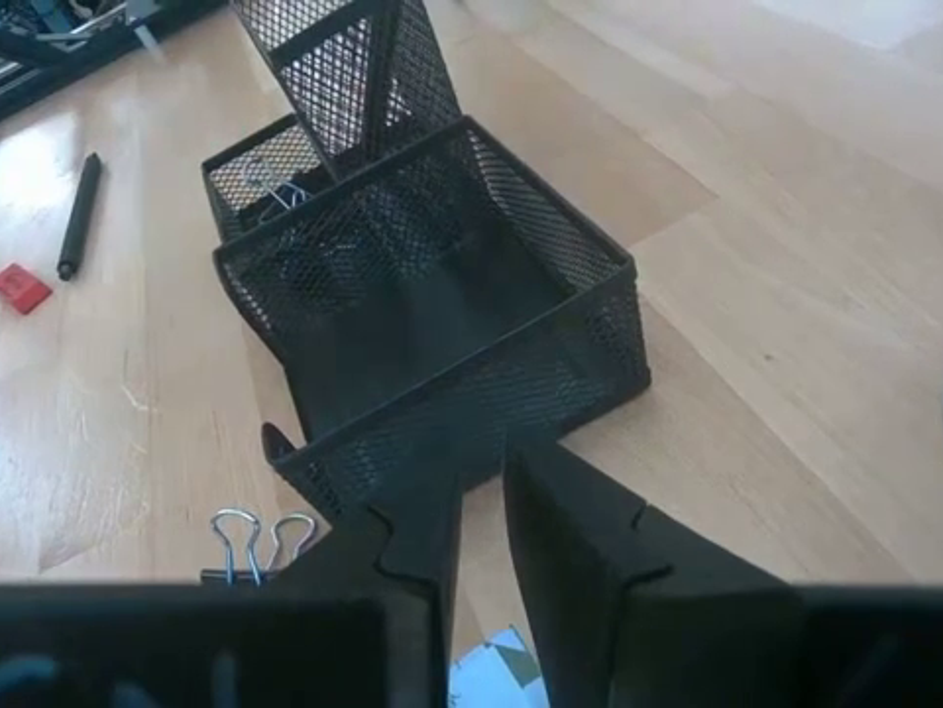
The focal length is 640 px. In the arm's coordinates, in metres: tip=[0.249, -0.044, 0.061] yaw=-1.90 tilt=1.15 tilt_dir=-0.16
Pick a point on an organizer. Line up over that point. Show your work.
Organizer: pixel (433, 292)
Where the gripper would land: (571, 621)
Error right in the picture: about -0.034 m
Error up in the picture: about 0.129 m
Picture right, in the arm's axes = (cos(yaw), sin(yaw)) = (cos(-1.90), sin(-1.90)) = (-0.323, -0.946)
Picture up, in the arm's axes = (-sin(yaw), cos(yaw)) = (0.946, -0.323)
Move = error right * picture right + error up * picture up = -0.034 * (-0.323, -0.946) + 0.129 * (0.946, -0.323) = (0.133, -0.010) m
New position = tip + move = (0.249, -0.044) + (0.133, -0.010) = (0.382, -0.054) m
Length of the move = sqrt(0.133^2 + (-0.010)^2) = 0.133 m
Lined up already (within 0.02 m)? 0.133 >= 0.02, so no
